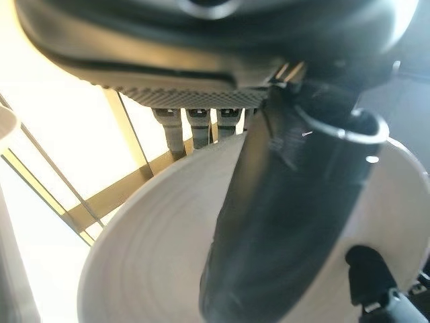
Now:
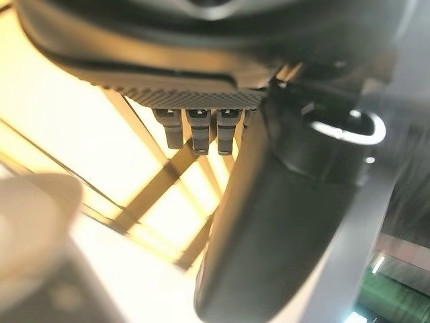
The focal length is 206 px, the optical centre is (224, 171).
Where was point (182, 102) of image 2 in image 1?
on the gripper
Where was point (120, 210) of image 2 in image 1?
[79, 203]
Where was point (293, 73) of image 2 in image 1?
on the gripper
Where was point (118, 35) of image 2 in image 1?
on the gripper
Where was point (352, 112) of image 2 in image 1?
on the gripper
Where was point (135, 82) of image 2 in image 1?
on the gripper
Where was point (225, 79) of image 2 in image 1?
on the gripper
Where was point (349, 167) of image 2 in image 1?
on the gripper
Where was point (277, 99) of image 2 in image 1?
on the gripper
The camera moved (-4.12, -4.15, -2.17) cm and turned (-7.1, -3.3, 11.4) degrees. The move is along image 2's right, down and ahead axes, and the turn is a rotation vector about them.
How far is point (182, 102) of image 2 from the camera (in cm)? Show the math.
Match in image 1: it moves with the camera, so can't triangulate
Depth ≈ 7.8 cm
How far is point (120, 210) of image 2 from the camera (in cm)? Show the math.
Match in image 1: (79, 203)
Lens distortion: small
Corrected for the turn = (79, 203) rotated by (7.1, 3.3, -11.4) degrees = (105, 202)
Disparity in x = 105 − 120 = -15 px
Pixels from centre = 105 − 224 = -119 px
Depth = (focal length × move right − pixels from centre × move ahead) / disparity = (206 × (-4.12) − (-119) × (-2.17)) / (-15) = (-848.72 − 258.23) / (-15) = -1106.95 / (-15) = 73.8 cm
